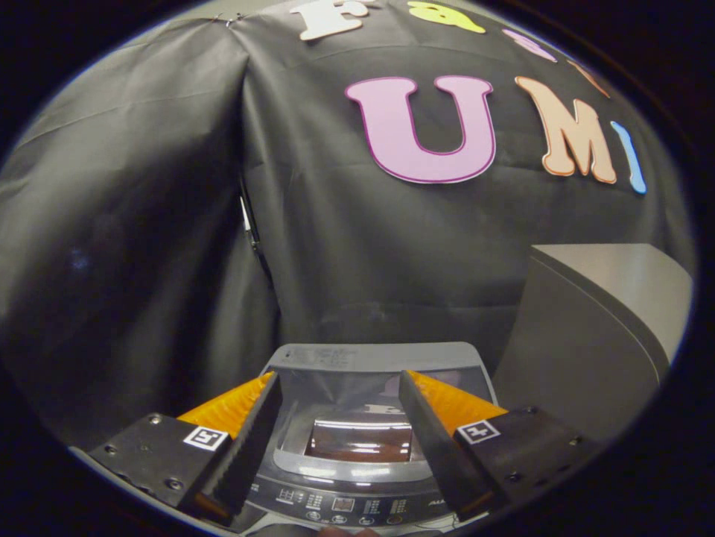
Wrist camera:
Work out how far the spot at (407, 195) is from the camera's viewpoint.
Roughly 348mm from the viewpoint.
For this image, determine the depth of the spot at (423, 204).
It's 351mm away.
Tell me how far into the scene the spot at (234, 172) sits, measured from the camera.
The spot at (234, 172) sits about 349mm away.
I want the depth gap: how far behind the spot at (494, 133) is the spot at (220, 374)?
by 55mm
